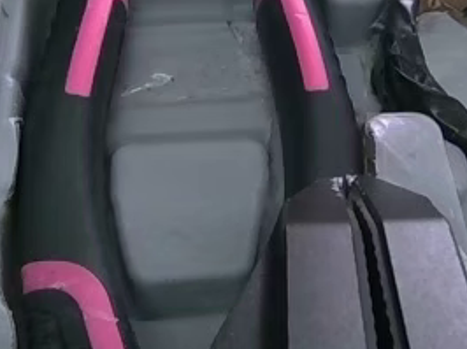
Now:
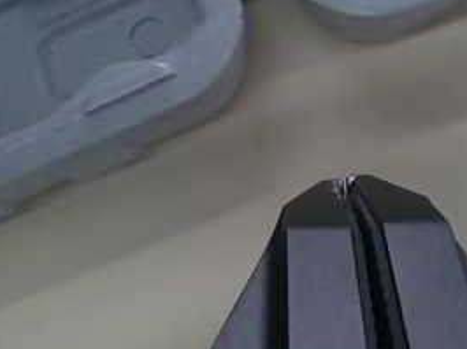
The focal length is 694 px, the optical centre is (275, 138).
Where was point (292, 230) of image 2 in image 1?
on the gripper
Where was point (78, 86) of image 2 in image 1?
out of view
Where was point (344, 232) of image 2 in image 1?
on the gripper
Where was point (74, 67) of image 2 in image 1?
out of view
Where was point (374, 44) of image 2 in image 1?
out of view
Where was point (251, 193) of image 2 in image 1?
out of view
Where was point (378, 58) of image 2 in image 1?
out of view
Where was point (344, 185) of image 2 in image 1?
on the gripper
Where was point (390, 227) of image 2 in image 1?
on the gripper
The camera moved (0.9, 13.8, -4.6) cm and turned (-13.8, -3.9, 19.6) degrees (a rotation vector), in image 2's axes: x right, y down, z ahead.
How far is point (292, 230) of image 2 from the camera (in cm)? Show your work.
In image 1: it moves with the camera, so can't triangulate
Estimated depth ≈ 7.7 cm
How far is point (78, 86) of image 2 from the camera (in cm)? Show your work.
In image 1: out of view, so can't triangulate
Estimated depth ≈ 13.2 cm
